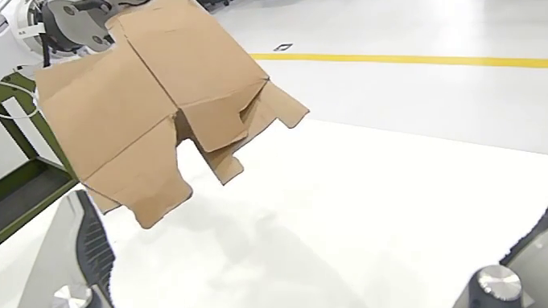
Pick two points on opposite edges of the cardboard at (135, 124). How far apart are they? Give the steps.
Actual span ≈ 15.9 cm
Endpoints: (74, 170), (241, 47)
Apparent span = √((241 - 74)² + (170 - 47)²) = 207 px
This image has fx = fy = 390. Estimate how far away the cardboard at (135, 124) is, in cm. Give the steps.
Depth = focal length · actual span / apparent span = 390 · 15.9 / 207 = 30.0 cm
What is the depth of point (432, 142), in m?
0.533
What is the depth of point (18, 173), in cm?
116.1
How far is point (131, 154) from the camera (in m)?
0.271
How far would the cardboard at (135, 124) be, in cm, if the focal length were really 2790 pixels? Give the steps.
Depth = focal length · actual span / apparent span = 2790 · 15.9 / 207 = 214.3 cm
